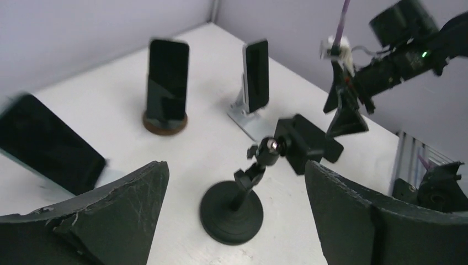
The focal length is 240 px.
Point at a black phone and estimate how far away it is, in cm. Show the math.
Position in the image: (43, 143)
Opposite edges: (31, 168), (68, 127)
Apparent span = sqrt((68 - 31)^2 + (168 - 127)^2) = 55 px
Actual span ≈ 6.3 cm
Depth = focal length * actual span / apparent span = 240 * 6.3 / 55 = 27.5 cm
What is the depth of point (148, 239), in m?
0.117
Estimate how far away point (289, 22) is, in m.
0.731
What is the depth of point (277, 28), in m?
0.762
